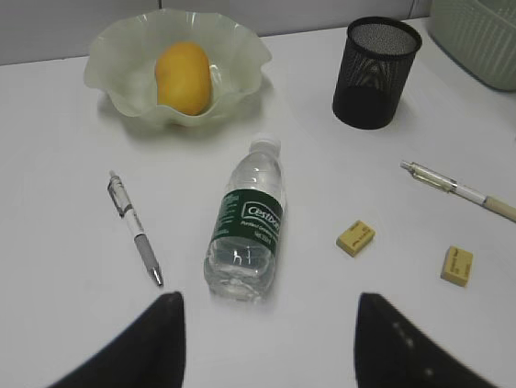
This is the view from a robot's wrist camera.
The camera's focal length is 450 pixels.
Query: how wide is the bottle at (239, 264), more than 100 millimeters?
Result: No
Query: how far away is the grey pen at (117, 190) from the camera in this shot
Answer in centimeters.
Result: 46 centimeters
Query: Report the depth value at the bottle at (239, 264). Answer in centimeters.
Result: 36 centimeters
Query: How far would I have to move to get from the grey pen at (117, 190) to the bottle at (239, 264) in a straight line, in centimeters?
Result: 17 centimeters
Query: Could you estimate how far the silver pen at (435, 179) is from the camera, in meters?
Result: 0.48 meters
